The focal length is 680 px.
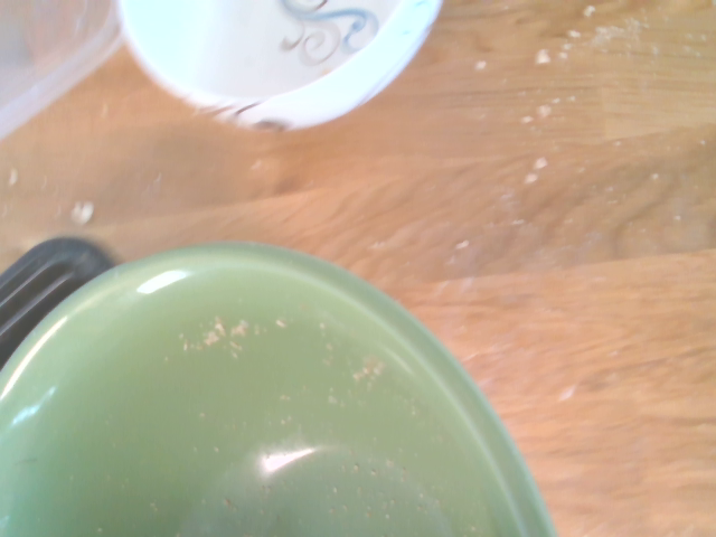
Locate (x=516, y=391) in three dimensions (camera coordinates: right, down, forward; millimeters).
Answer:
(61, 50, 266)

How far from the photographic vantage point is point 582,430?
0.256 m

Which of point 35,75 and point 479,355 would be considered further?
point 35,75

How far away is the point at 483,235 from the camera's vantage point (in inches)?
11.12

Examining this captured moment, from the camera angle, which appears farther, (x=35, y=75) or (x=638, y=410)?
(x=35, y=75)

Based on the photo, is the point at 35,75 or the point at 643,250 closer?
the point at 643,250

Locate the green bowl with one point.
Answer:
(256,413)

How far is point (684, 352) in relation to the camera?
250 millimetres

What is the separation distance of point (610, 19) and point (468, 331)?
0.467ft

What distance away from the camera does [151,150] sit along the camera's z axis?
34.0 cm

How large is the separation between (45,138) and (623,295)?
297mm

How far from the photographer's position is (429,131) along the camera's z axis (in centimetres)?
30.0

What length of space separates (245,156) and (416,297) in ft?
0.360

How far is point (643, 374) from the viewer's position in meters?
0.253

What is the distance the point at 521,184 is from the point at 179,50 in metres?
0.164

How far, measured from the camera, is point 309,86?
0.836 feet

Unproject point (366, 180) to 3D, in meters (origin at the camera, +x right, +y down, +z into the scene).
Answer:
(0.003, -0.037, 0.304)

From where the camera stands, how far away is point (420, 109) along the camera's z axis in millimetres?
303
